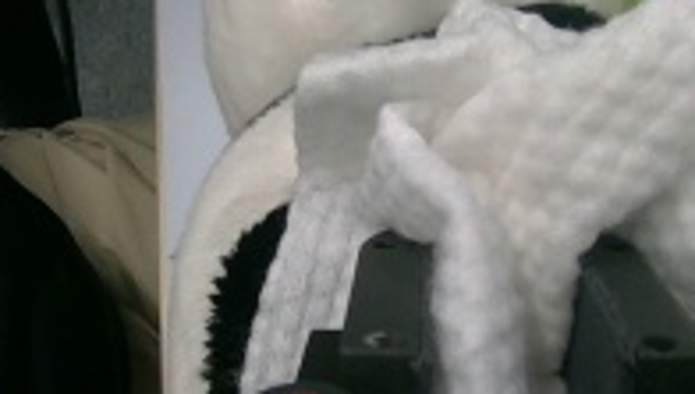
[request] Compute the depth of the spot at (647, 58) in camera coordinates.
[reply] 0.089 meters
[request] Work out which of the spot at (427, 260) and the spot at (349, 211) is closer to the camera.
[reply] the spot at (427, 260)
[request] How far away from the viewer does the spot at (313, 193) sit?
[reply] 0.120 meters
[request] What's the range from the camera to the spot at (608, 168)?
[reply] 0.090 meters
[request] What depth would a depth sensor at the camera report for the spot at (643, 228)?
[reply] 0.101 meters
